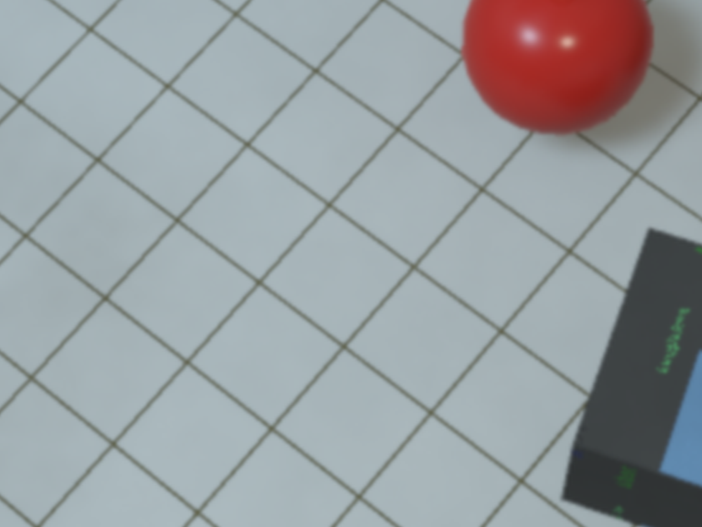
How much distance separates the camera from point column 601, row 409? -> 75.5 centimetres
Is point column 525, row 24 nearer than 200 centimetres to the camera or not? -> Yes
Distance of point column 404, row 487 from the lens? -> 81.6 centimetres
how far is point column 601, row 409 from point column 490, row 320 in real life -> 10.0 centimetres
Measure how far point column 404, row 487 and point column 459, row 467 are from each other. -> 2.3 centimetres
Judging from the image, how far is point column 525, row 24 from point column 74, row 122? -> 20.0 centimetres
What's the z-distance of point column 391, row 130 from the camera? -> 88.0 centimetres
